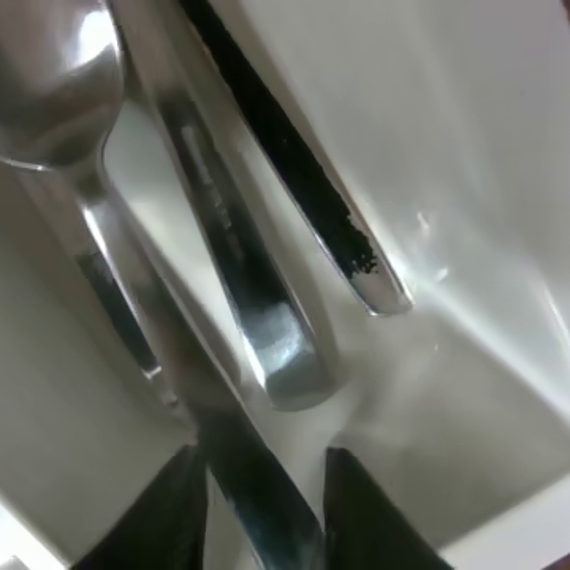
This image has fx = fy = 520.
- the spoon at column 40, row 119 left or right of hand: left
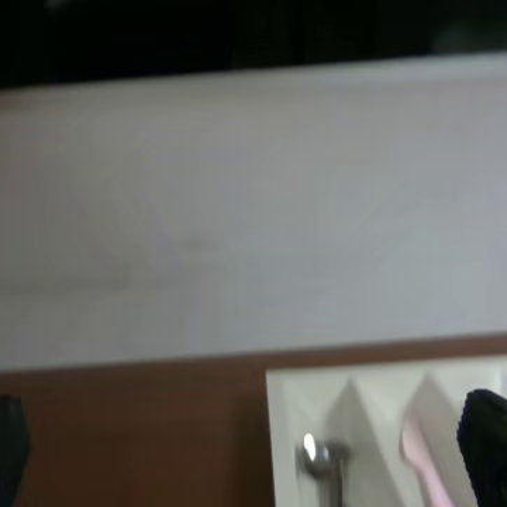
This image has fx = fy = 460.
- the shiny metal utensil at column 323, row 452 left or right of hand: right
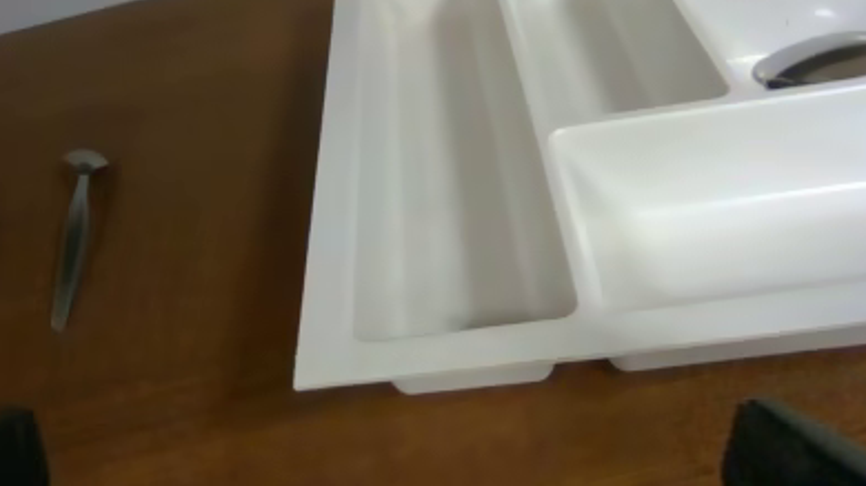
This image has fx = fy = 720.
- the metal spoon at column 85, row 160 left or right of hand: left
